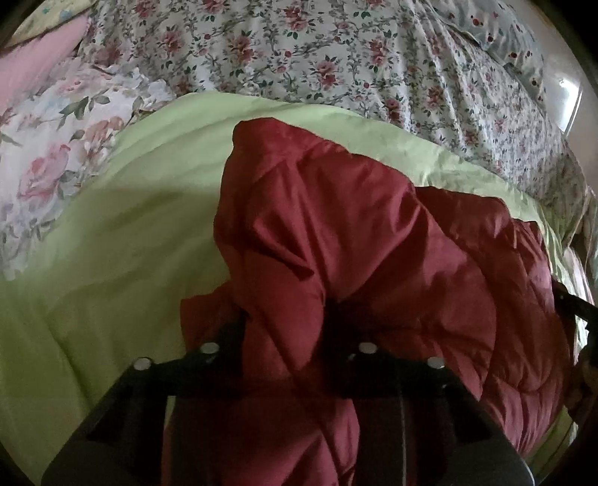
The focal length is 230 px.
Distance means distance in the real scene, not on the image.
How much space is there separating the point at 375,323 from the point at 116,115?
0.439 meters

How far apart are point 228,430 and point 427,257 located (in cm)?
12.8

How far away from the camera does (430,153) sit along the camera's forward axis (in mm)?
376

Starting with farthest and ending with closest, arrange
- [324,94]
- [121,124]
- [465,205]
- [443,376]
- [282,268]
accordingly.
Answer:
1. [324,94]
2. [121,124]
3. [465,205]
4. [282,268]
5. [443,376]

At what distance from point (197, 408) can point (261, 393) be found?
0.026m

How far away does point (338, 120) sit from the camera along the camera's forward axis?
34.3 cm

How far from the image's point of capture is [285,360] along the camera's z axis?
8.3cm

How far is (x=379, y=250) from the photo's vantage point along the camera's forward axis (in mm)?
113

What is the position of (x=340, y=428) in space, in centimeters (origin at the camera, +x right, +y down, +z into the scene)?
(2.1, 7.3, 6.9)

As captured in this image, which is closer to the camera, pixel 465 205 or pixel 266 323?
pixel 266 323

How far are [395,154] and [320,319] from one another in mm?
351

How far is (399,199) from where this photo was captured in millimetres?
127

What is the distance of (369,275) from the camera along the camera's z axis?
0.366 feet

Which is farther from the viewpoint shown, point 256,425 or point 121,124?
point 121,124

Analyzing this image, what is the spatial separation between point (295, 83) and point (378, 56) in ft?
0.523

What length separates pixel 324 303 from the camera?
4.23 inches

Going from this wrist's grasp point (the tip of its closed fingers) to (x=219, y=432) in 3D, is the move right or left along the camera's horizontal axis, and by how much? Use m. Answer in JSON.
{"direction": "left", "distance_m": 0.026}

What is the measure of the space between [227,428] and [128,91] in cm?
48.1

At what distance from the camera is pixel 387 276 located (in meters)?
0.112

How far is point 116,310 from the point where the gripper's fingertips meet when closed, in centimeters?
15.8

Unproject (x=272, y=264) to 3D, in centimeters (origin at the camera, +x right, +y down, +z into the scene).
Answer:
(-0.7, 0.9, 10.3)

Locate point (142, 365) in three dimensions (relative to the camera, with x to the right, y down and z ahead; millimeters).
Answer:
(-50, 41, 59)

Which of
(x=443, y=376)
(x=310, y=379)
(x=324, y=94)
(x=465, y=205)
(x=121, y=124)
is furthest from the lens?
(x=324, y=94)

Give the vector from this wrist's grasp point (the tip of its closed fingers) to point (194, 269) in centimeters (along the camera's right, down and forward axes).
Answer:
(-8.6, -1.3, 6.7)

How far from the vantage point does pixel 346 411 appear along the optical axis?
0.242 feet

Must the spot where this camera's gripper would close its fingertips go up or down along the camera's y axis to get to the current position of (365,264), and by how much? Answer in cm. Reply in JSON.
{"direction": "up", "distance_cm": 2.5}
